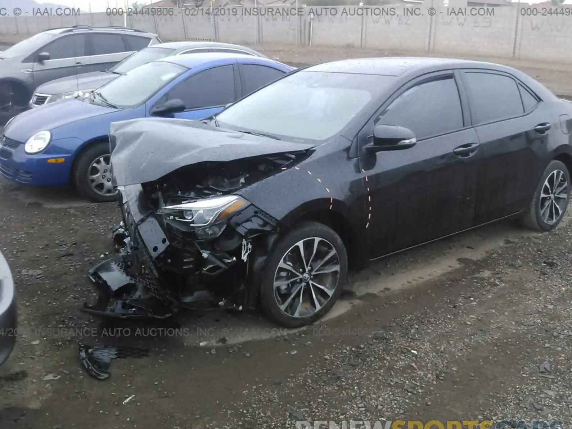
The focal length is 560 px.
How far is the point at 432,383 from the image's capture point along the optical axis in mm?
3304

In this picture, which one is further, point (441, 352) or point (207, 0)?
point (207, 0)

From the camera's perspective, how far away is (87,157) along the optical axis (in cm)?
627

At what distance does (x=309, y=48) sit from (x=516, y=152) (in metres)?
26.6

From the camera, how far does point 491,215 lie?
4.93 meters

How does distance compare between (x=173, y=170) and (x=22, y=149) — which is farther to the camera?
(x=22, y=149)

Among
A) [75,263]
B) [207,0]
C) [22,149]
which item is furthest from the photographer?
[207,0]

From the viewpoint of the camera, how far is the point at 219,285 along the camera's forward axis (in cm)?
349

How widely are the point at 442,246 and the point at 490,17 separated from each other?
21.4m

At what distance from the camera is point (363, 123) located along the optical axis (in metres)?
4.02

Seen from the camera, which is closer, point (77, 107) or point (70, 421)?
point (70, 421)

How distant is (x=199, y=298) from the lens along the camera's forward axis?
11.4ft

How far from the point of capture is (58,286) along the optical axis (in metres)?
4.45

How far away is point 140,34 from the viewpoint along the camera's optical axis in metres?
11.7

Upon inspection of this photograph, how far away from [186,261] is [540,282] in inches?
116

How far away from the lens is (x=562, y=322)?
13.0ft

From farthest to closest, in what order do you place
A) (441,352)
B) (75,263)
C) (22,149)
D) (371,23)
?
(371,23) → (22,149) → (75,263) → (441,352)

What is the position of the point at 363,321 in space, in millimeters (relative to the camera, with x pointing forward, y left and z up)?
(3980, -550, -757)

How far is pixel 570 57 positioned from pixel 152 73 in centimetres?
1940

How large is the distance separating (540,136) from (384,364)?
293 cm

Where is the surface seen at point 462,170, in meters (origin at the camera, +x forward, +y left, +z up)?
(4.52, -1.44, 0.36)

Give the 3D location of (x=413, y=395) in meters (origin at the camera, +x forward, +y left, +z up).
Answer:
(3.19, -0.72, -1.03)

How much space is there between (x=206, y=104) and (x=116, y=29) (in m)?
5.87
